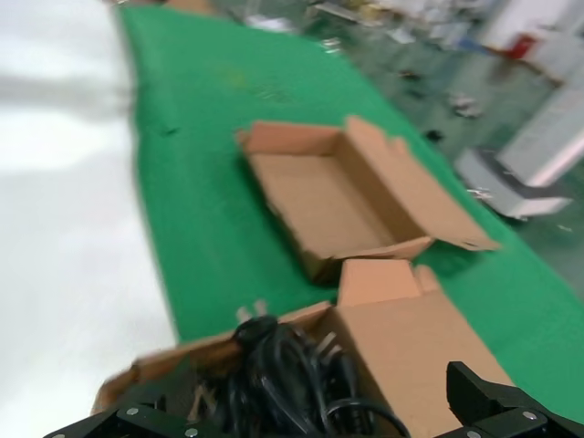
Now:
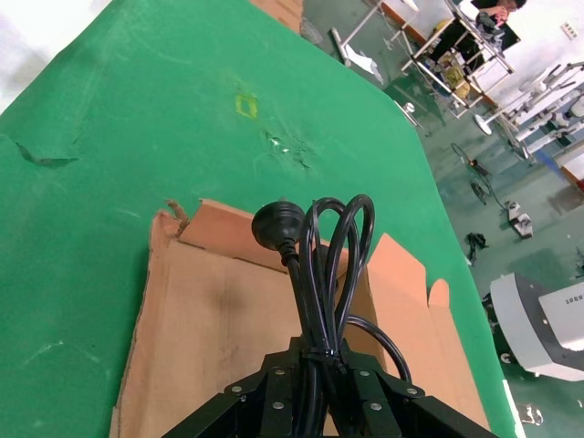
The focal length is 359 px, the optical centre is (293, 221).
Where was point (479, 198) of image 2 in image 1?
[423, 101]
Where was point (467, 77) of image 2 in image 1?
[366, 0]
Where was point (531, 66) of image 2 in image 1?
out of view
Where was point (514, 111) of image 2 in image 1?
[418, 13]
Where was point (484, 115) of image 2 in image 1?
[394, 28]
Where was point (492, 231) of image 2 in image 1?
[445, 123]
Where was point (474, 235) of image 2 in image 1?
[429, 133]
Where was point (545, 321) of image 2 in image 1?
[506, 172]
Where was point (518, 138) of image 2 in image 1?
[433, 35]
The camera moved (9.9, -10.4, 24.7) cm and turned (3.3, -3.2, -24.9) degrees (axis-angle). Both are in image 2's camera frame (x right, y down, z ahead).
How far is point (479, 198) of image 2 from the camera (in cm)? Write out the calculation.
Same point in image 1: (423, 101)
Lens distortion: small
With the camera's turn undone = (423, 101) rotated by (-3.3, 3.2, 24.9) degrees = (479, 191)
Parallax in y = 191 - 198 = -7 px, too small to triangulate
Estimated depth ≈ 329.5 cm
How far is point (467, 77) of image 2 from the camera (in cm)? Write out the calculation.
Same point in image 1: (366, 0)
Lens distortion: small
With the camera's turn undone = (366, 0) rotated by (-3.3, 3.2, 24.9) degrees = (466, 77)
Parallax in x = 466 - 467 = -1 px, too small to triangulate
Estimated depth ≈ 407.3 cm
